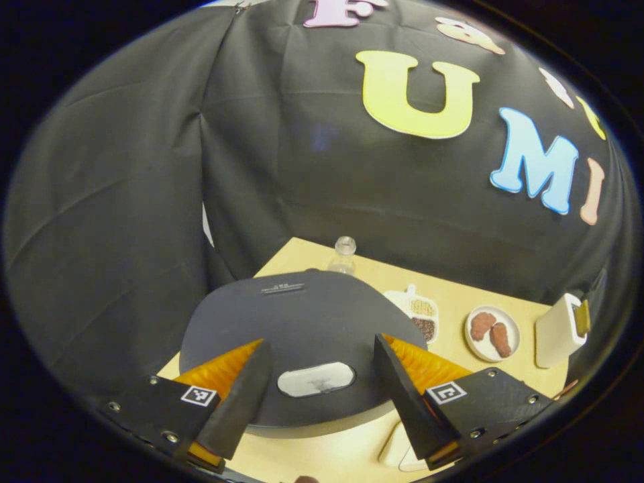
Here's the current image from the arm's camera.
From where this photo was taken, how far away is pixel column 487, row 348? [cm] 37.3
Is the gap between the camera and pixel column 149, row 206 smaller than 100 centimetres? Yes
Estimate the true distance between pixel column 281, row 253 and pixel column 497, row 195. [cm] 73.0
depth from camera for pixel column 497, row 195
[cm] 47.0
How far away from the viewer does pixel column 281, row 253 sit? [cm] 70.1
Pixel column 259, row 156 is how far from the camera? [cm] 64.0
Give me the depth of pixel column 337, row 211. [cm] 68.3
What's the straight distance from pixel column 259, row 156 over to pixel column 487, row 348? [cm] 95.2
